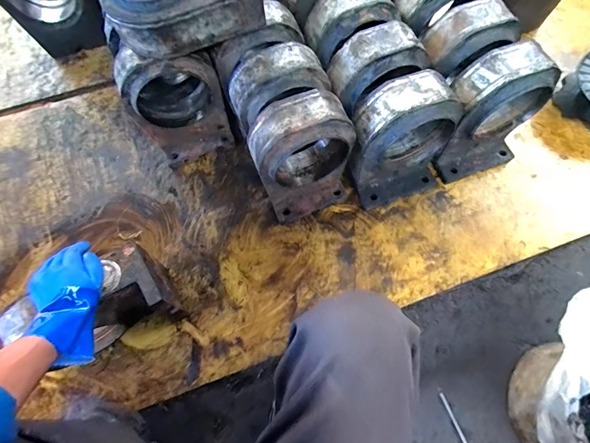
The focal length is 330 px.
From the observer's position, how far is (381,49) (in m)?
0.69

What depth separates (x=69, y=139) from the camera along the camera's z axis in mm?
995

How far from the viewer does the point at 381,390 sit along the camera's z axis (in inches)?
12.53

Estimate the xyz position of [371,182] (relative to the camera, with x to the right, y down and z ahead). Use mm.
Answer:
(204, -105, 890)

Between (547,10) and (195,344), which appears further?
(547,10)

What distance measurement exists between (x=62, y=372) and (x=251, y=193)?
0.63 m

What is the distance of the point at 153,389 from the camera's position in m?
0.76

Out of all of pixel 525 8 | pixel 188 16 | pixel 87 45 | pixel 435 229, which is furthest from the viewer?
pixel 87 45

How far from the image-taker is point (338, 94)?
759mm

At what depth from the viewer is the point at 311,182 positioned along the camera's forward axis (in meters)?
0.83

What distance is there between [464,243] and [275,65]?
63.0cm

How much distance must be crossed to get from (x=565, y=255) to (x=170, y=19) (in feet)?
3.46

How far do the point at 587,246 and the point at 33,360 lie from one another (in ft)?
3.91

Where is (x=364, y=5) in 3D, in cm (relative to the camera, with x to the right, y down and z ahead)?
(15.5, -48.4, 74.5)

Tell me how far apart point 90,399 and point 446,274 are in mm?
892

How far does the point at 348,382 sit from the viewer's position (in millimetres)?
318

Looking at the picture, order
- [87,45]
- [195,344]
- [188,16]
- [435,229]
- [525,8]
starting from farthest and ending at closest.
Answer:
1. [87,45]
2. [525,8]
3. [435,229]
4. [195,344]
5. [188,16]

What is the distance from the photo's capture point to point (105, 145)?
97.7 cm

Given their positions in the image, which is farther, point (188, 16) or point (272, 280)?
point (272, 280)

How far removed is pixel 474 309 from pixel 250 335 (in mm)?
540

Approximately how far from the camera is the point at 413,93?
2.145ft

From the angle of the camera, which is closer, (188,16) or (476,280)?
(188,16)

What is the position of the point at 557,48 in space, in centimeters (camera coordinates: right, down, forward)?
(84.8, -55.9, 107.5)
